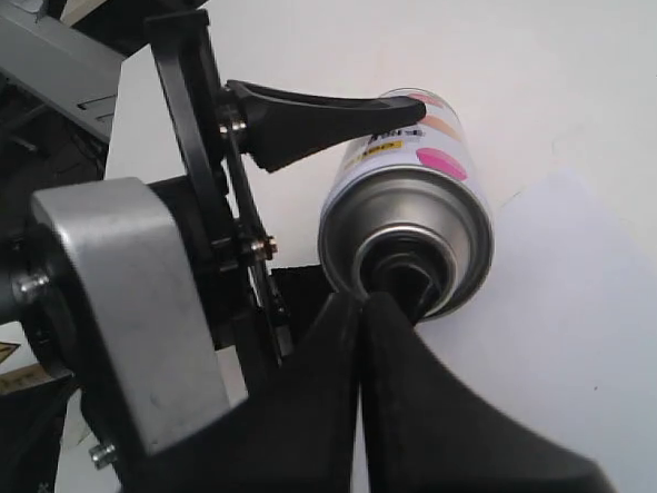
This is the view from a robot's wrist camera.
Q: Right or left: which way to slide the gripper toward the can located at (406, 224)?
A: Right.
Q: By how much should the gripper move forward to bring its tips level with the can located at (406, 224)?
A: 5.4cm.
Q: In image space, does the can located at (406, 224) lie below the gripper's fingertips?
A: No.
